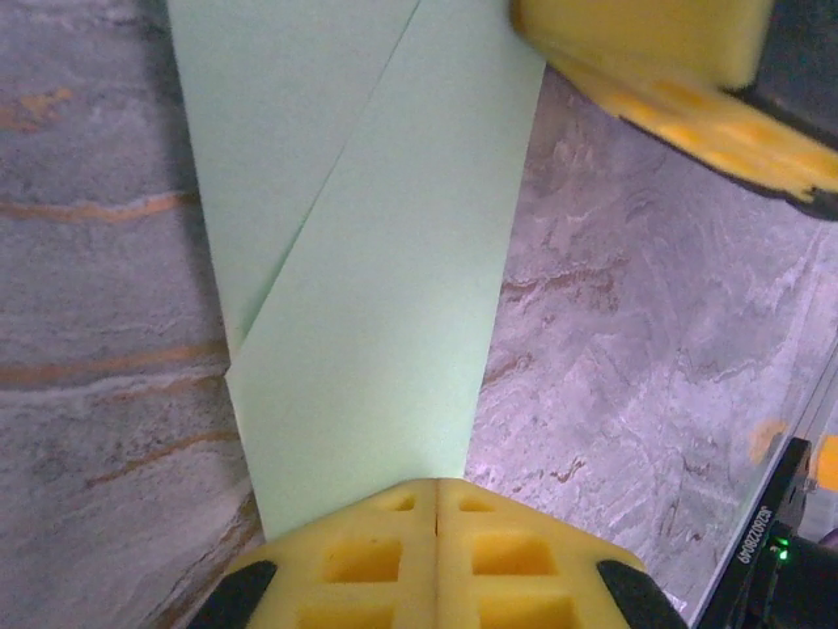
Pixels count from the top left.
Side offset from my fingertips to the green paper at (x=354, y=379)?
12 millimeters left.
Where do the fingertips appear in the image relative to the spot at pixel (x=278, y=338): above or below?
Below.
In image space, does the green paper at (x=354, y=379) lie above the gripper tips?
Yes.
